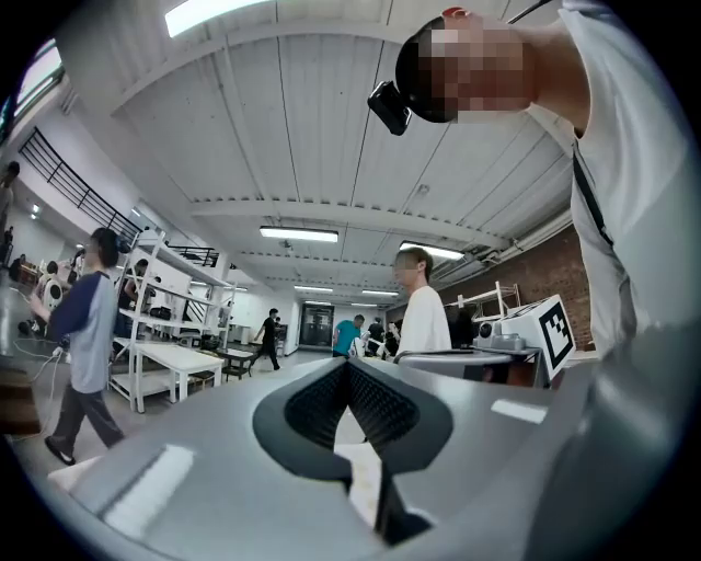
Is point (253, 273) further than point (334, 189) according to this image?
Yes

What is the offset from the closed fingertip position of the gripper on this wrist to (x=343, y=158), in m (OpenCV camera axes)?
(-0.071, -1.372, 1.473)

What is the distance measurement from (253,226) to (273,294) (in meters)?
3.066

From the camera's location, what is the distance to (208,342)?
2387mm

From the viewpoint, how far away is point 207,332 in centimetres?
275.0

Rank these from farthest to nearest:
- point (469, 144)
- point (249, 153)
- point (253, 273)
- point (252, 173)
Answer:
point (253, 273) → point (252, 173) → point (249, 153) → point (469, 144)

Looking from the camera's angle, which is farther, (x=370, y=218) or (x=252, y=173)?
(x=370, y=218)

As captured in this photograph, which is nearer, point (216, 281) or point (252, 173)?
point (252, 173)

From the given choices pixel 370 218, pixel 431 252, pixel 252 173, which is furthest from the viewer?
pixel 431 252

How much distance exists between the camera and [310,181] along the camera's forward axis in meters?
1.900

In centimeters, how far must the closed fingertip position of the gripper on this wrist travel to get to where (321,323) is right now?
563.5

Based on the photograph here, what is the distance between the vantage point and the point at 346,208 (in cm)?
229.2

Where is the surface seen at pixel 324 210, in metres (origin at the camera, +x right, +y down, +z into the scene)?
(-0.348, -0.968, 2.258)

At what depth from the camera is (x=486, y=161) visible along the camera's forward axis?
1.331m

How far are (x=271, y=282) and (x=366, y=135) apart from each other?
16.613 ft

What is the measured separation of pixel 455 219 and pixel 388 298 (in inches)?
135.87

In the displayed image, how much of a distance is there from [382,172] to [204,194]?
266.2 centimetres

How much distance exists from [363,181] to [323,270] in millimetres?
3170

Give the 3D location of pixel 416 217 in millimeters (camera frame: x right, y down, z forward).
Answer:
(1058, -957, 2404)

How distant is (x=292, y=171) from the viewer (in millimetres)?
1743

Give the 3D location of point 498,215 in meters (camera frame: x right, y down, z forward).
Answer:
(2.488, -1.051, 2.099)

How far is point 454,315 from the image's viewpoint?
325.0 centimetres

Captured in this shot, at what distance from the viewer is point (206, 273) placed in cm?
222.5

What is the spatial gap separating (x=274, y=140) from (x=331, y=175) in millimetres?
758

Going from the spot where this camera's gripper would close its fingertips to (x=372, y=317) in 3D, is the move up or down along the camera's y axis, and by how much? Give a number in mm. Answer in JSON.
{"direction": "down", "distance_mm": 1289}

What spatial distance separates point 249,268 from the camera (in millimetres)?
4528

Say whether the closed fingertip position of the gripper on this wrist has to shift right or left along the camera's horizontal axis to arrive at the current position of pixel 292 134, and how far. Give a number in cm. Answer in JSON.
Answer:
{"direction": "left", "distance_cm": 56.5}
